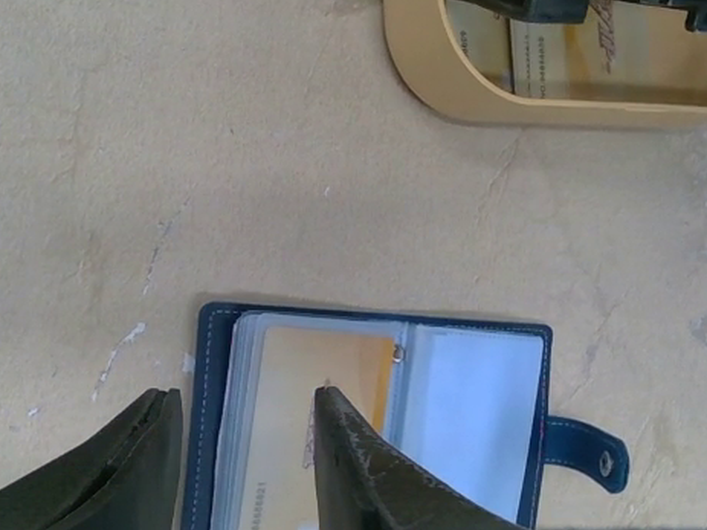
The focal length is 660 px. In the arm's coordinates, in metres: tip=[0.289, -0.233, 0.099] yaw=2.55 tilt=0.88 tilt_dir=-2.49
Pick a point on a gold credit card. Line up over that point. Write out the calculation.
Gold credit card: at (312, 358)
Going straight down, the gripper lands at: (166, 361)
Error right in the picture ~ 0.050 m
Error up in the picture ~ 0.001 m
Picture right, in the arm's axes = (cos(yaw), sin(yaw)) = (cos(2.55), sin(2.55)) = (-0.830, 0.558)
Picture up, in the arm's axes = (-sin(yaw), cos(yaw)) = (-0.558, -0.830)
Move = error right * picture right + error up * picture up = 0.050 * (-0.830, 0.558) + 0.001 * (-0.558, -0.830) = (-0.042, 0.027) m
Goal = tip + move = (0.289, -0.233) + (-0.042, 0.027) = (0.247, -0.206) m
Distance to move = sqrt((-0.042)**2 + 0.027**2) = 0.050 m
Already lined up (within 0.02 m)? 0.050 >= 0.02, so no
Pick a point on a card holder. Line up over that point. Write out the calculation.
Card holder: at (443, 378)
Going straight down, the gripper lands at: (166, 361)
Error right in the picture ~ 0.106 m
Error up in the picture ~ -0.009 m
Picture right, in the arm's axes = (cos(yaw), sin(yaw)) = (cos(2.55), sin(2.55)) = (-0.830, 0.558)
Picture up, in the arm's axes = (-sin(yaw), cos(yaw)) = (-0.558, -0.830)
Move = error right * picture right + error up * picture up = 0.106 * (-0.830, 0.558) + (-0.009) * (-0.558, -0.830) = (-0.083, 0.067) m
Goal = tip + move = (0.289, -0.233) + (-0.083, 0.067) = (0.206, -0.166) m
Distance to move = sqrt((-0.083)**2 + 0.067**2) = 0.107 m
Already lined up (within 0.02 m)? 0.107 >= 0.02, so no
